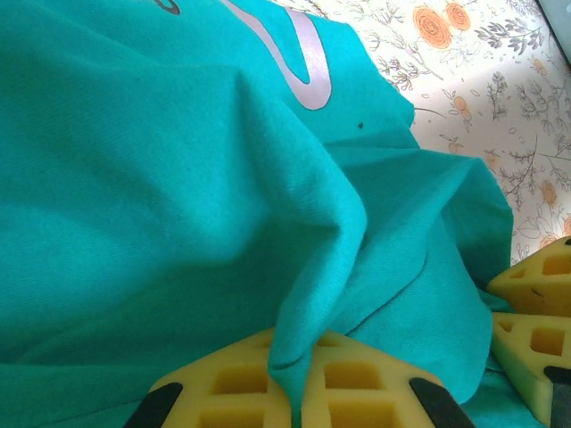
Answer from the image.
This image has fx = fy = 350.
> What depth does the camera see the surface at (233,322) at, in millimetres?
102 millimeters
> How long would a straight line from the surface at (124,211) to the surface at (500,234) be, in millimetres?
153 millimeters
> Taking 200 millimeters as the threshold, is the surface at (163,201) beyond it from the camera? (yes/no)
No
> Is it the surface at (124,211) or the surface at (500,234) that's closer to the camera?
The surface at (124,211)
> Which one's nearer, the surface at (224,308) or the surface at (504,274)?
The surface at (224,308)
> Give an estimate of the distance between the surface at (233,322) and the surface at (95,252). [millimetres]
42 millimeters
> Next, the distance between the surface at (163,201) and the surface at (504,274). [millimetres]
144 millimeters
> From where this photo was taken, how far away is the surface at (95,252), in millimetres?
91 millimeters
